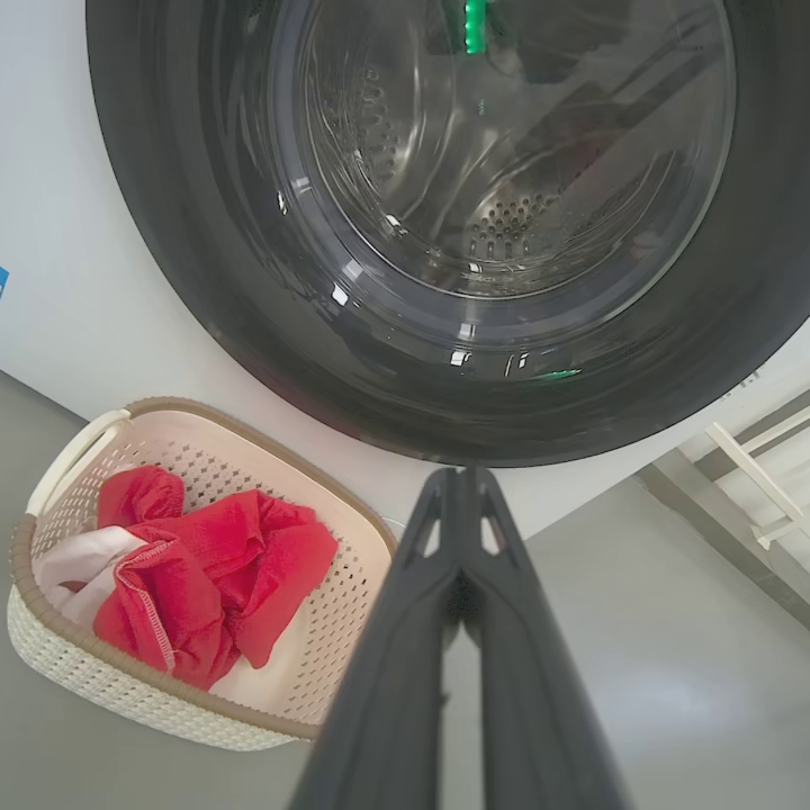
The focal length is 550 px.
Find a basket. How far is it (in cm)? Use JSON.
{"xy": [222, 459], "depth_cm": 51.1}
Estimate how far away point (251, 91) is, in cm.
34.1
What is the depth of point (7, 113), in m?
0.362
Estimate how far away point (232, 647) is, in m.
0.470
